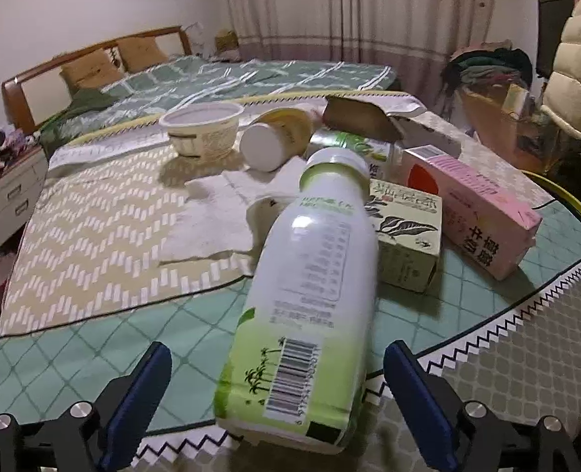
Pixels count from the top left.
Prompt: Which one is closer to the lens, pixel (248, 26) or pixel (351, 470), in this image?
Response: pixel (351, 470)

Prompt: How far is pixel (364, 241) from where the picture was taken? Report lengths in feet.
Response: 0.4

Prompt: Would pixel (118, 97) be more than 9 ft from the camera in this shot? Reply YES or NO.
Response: NO.

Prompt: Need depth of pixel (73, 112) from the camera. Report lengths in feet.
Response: 4.8

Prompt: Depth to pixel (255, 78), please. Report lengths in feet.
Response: 5.3

